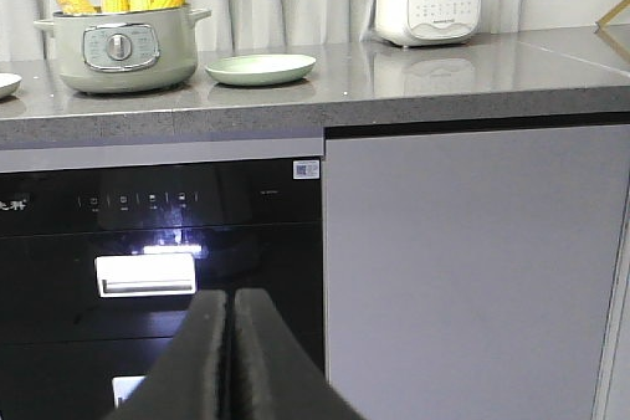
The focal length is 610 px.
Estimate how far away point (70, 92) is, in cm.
109.9
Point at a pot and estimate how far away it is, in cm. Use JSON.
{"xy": [137, 51], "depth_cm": 98.9}
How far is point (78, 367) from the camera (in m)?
1.104
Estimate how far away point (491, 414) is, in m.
1.112
